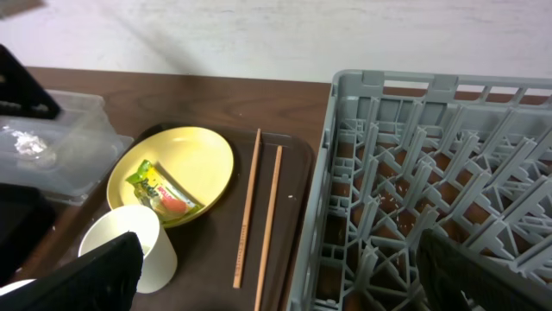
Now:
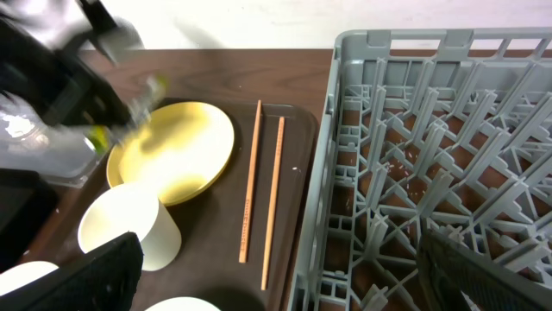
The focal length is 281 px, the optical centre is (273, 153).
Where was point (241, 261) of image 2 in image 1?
[236, 286]
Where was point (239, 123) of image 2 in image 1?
[238, 149]
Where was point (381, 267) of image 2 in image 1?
[371, 297]
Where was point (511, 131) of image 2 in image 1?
[493, 170]
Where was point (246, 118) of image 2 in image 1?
[245, 145]
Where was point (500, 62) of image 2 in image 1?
[483, 106]
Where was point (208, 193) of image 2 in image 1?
[206, 217]
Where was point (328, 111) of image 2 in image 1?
[324, 145]
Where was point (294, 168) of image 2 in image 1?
[290, 196]
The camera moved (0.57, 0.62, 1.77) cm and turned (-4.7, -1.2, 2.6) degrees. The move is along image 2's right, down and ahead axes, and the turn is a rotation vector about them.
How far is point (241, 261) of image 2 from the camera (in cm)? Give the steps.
In image 1: (236, 286)
Lens distortion: small
Without the rotation = (236, 286) rotated by (4.7, 1.2, -2.6) degrees = (248, 260)
Disparity in x = 248 − 241 = 7 px, too small to triangulate
Depth by eye ≈ 30.1 cm
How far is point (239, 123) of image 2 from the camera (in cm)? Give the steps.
In image 1: (238, 149)
Lens distortion: small
Without the rotation = (238, 149) rotated by (4.7, 1.2, -2.6) degrees = (243, 127)
Disparity in x = 243 − 239 = 4 px, too small to triangulate
Depth by eye ≈ 43.4 cm
